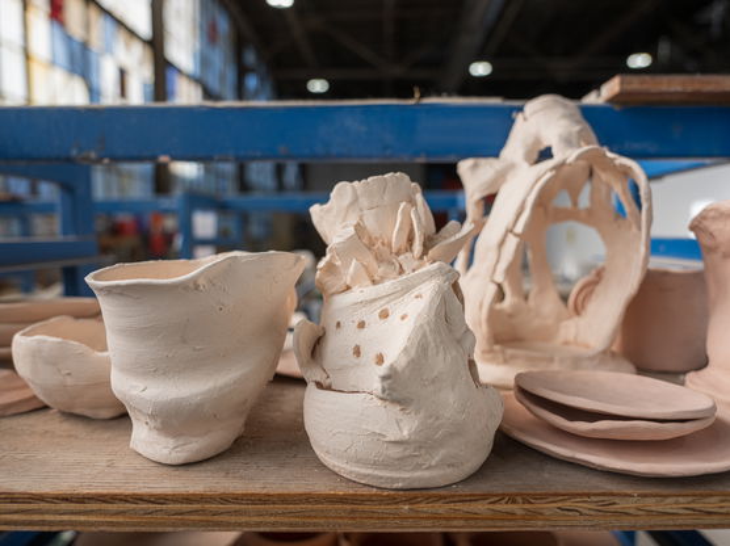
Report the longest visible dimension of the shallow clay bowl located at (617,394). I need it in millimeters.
Looks like 155mm.

